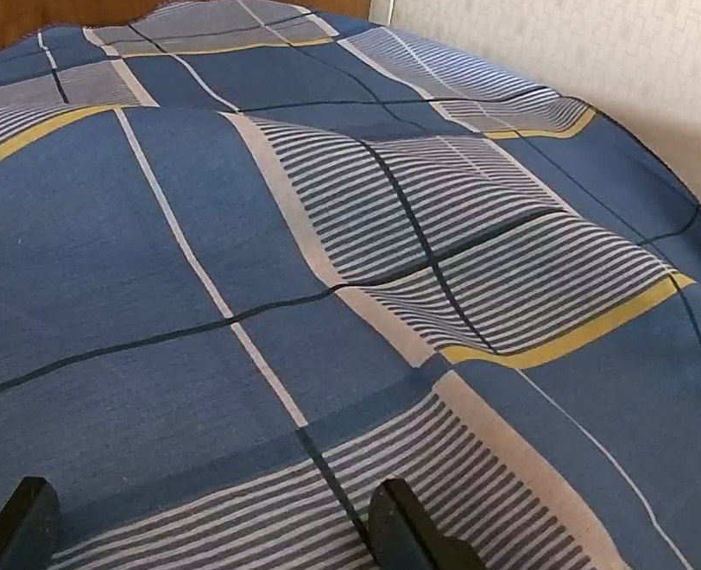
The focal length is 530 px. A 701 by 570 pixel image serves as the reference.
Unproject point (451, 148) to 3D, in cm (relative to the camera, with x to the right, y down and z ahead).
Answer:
(5.7, -7.3, 28.0)

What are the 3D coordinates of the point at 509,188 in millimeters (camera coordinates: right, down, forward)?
(64, -38, 201)

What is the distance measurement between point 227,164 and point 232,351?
0.242 ft

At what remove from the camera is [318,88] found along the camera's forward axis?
313 millimetres

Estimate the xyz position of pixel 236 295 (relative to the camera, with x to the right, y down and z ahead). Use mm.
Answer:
(-36, 3, 166)

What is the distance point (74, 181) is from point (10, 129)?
4.2 centimetres

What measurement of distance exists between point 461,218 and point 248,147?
0.081 metres

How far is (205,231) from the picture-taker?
182 millimetres

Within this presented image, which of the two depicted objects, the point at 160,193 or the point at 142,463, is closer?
the point at 142,463

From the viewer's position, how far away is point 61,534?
3.76 inches

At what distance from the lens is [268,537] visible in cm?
10.9

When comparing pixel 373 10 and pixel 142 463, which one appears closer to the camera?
pixel 142 463

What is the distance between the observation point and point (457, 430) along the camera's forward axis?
0.429 ft

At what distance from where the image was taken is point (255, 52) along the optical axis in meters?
0.349

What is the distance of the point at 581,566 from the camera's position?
9.3 centimetres

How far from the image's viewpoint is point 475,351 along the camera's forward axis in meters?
0.155

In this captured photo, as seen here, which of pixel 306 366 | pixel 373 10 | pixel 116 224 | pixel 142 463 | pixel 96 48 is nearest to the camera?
pixel 142 463

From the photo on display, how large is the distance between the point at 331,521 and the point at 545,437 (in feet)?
0.186

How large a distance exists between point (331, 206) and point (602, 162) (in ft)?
0.765

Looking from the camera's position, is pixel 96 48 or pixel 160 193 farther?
pixel 96 48

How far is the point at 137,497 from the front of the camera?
0.353 ft

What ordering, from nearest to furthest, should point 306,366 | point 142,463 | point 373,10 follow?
point 142,463 < point 306,366 < point 373,10

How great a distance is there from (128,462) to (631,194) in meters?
0.319
